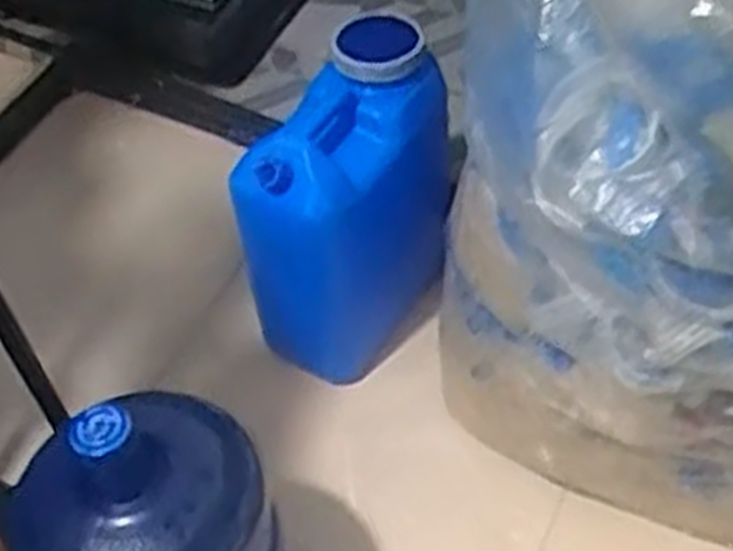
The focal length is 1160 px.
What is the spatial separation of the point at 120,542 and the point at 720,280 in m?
0.635

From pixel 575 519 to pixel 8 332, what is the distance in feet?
2.743

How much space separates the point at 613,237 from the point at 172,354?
0.853 meters

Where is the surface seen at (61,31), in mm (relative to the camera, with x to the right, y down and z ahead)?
(-601, -481, 2279)

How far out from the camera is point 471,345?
57.48 inches

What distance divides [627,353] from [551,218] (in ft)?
0.529

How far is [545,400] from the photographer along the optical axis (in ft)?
4.505

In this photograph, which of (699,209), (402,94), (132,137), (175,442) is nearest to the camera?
(699,209)

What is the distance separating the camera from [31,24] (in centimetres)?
226.4

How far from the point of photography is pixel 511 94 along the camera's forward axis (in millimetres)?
1227

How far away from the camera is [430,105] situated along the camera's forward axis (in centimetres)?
154.3

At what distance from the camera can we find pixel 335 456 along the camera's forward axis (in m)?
1.671

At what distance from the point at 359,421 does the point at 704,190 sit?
732mm

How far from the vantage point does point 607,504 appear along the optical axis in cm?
150.1

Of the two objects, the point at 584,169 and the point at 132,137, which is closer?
the point at 584,169

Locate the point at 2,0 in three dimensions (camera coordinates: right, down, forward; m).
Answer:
(-0.726, -0.548, 2.305)

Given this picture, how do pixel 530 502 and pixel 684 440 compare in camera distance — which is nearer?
pixel 684 440

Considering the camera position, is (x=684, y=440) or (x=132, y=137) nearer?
(x=684, y=440)

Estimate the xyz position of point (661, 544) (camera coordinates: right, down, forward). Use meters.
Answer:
(0.377, 0.342, 1.490)

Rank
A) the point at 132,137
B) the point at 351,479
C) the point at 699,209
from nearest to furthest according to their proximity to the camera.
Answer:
the point at 699,209 → the point at 351,479 → the point at 132,137

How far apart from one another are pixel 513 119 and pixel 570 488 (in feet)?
1.783

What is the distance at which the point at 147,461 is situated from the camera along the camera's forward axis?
1.235 m

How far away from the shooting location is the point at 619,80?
1143 millimetres
